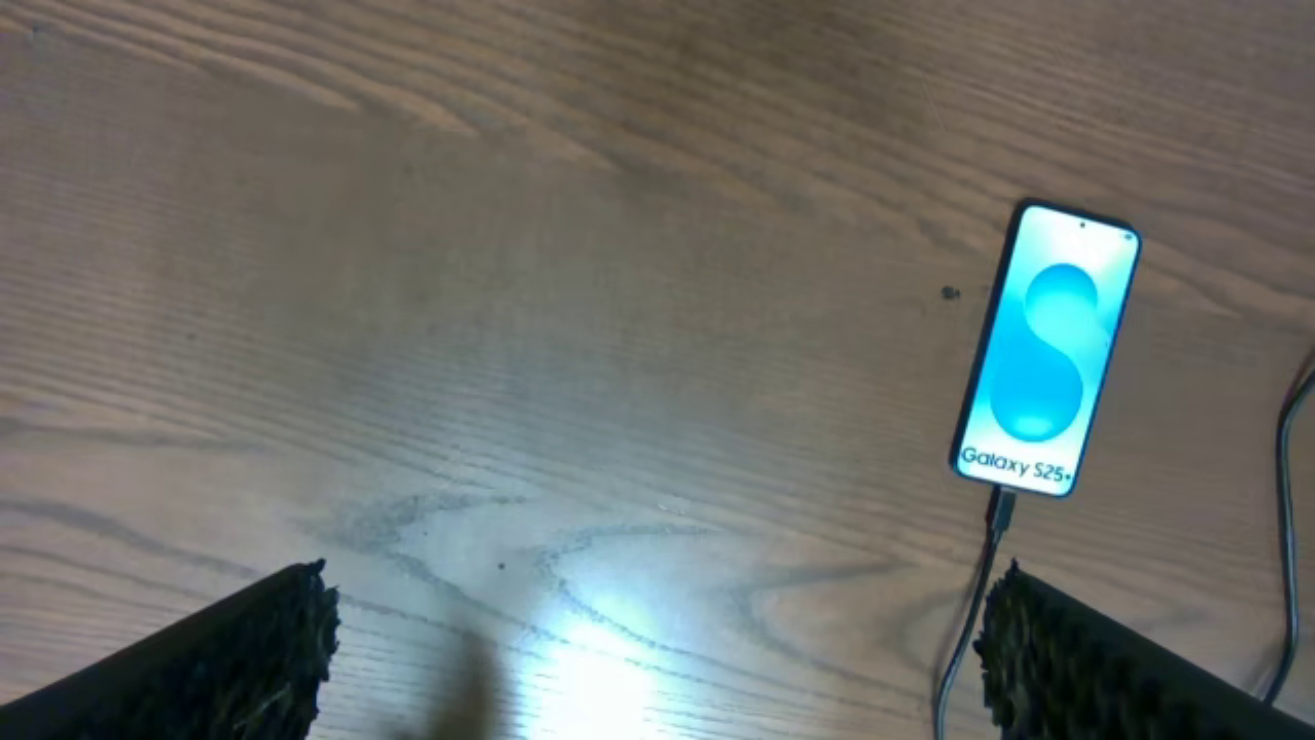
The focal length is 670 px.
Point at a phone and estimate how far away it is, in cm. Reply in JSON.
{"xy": [1065, 270], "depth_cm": 37.3}
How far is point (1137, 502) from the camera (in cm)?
39.9
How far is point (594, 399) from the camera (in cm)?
36.4
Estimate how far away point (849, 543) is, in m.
0.384
